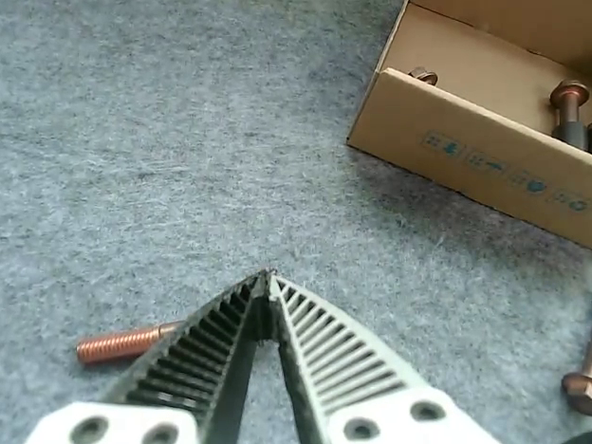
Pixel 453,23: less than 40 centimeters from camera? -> yep
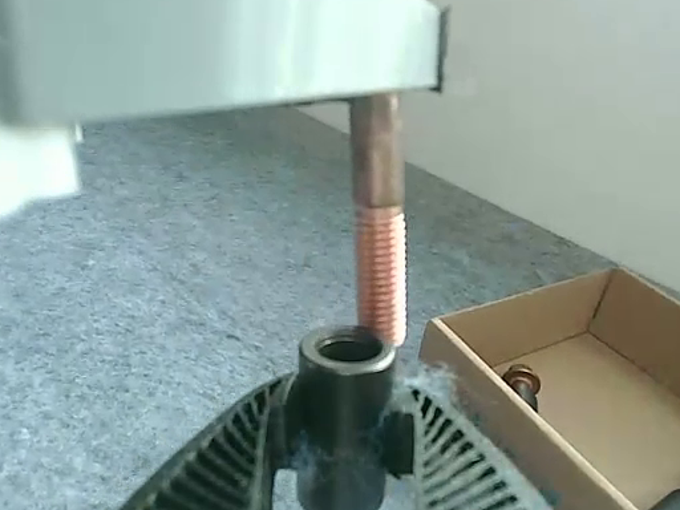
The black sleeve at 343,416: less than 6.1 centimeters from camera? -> nope
